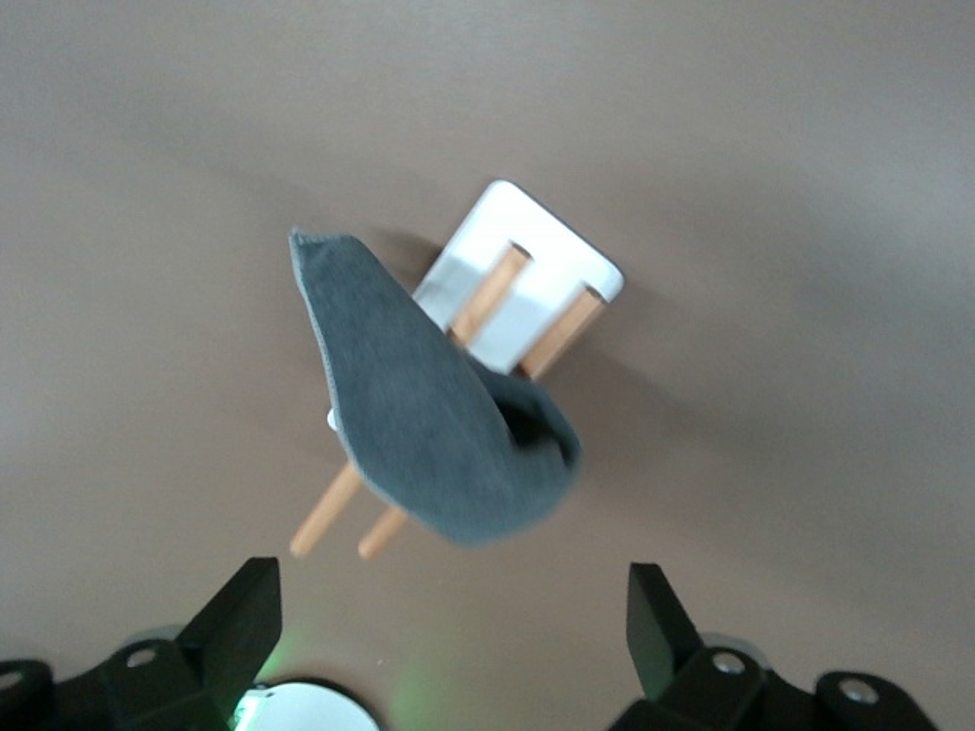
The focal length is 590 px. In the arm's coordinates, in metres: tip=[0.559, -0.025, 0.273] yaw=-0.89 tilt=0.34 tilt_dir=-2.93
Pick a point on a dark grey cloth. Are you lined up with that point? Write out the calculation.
Dark grey cloth: pixel (465, 445)
Spot straight below the gripper: (517, 381)
Error right in the picture ≈ -0.014 m
Error up in the picture ≈ -0.001 m
Picture right, in the arm's axes = (cos(yaw), sin(yaw)) = (cos(-0.89), sin(-0.89)) = (0.629, -0.777)
Picture up, in the arm's axes = (-sin(yaw), cos(yaw)) = (0.777, 0.629)
Move = error right × picture right + error up × picture up = -0.014 × (0.629, -0.777) + (-0.001) × (0.777, 0.629) = (-0.010, 0.010) m
New position = tip + move = (0.559, -0.025) + (-0.010, 0.010) = (0.549, -0.015) m
Distance to move = √((-0.010)² + 0.010²) = 0.014 m
Lined up (within 0.02 m)? 0.014 < 0.02, so yes
